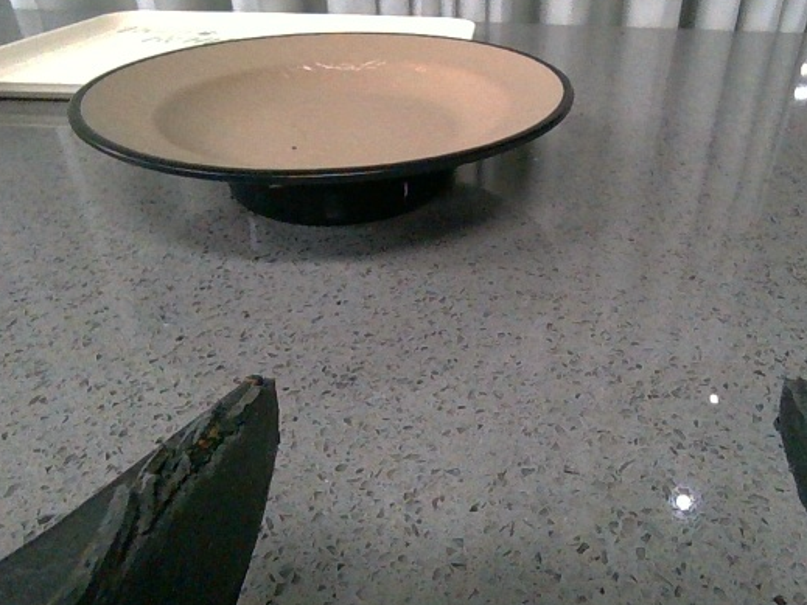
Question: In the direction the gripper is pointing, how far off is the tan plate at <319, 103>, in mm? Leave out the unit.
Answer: 269

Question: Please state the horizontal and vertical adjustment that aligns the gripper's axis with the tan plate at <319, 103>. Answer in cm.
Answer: left by 9.1, down by 3.0

